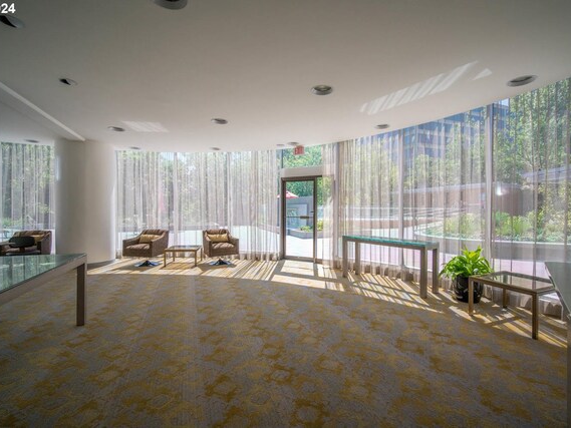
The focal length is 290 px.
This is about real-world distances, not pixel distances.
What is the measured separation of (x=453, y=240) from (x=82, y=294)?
4.99m

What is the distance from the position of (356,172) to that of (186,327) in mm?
4252

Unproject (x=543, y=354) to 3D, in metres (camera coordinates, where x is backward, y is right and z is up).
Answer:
(-2.49, 2.24, -1.22)

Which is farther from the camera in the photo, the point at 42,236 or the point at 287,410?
the point at 42,236

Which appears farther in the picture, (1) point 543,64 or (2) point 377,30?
(1) point 543,64

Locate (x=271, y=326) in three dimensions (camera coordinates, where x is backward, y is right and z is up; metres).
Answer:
(-3.16, -0.15, -1.21)

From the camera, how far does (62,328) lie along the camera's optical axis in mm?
3131

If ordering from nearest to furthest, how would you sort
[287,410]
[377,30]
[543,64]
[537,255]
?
[287,410] < [377,30] < [543,64] < [537,255]

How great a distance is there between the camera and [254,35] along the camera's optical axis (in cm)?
239

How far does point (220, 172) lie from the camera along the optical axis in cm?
745

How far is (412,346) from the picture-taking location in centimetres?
266

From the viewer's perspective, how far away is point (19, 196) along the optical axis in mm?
7105

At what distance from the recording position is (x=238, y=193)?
742 cm

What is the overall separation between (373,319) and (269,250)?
4203mm

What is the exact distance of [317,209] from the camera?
6.86 m

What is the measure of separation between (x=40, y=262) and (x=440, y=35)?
3924 millimetres

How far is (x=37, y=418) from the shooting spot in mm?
1782

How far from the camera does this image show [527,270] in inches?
146

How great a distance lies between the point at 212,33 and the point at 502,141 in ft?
12.7

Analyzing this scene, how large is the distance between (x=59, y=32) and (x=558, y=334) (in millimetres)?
5304

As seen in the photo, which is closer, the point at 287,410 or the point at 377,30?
the point at 287,410

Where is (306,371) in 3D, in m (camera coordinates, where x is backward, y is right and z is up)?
(-2.27, 0.17, -1.22)

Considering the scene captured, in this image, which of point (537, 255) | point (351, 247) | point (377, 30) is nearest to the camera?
point (377, 30)
